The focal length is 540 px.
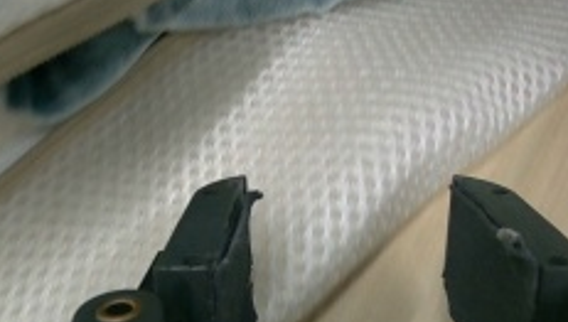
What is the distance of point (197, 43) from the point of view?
0.484ft

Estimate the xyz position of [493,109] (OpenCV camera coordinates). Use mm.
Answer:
(54, -13, 137)

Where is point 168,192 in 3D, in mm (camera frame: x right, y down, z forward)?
(-27, 8, 129)

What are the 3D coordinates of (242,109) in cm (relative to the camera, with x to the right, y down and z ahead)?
(-1.1, -1.3, 14.0)

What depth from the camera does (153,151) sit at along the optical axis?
0.440ft

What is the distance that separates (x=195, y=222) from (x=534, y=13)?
0.124m

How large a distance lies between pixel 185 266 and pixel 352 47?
0.096 metres

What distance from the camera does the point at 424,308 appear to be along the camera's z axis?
115mm

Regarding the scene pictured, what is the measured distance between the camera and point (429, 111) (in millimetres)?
134

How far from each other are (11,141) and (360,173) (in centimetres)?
8.4

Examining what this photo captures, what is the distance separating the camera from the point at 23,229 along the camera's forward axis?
4.89 inches

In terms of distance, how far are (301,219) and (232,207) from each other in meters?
0.037

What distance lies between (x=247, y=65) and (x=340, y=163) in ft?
0.128

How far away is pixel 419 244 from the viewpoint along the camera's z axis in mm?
123

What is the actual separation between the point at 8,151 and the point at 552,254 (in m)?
0.119

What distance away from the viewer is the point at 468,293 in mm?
88

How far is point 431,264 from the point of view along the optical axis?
0.121m

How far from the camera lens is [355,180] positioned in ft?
0.411
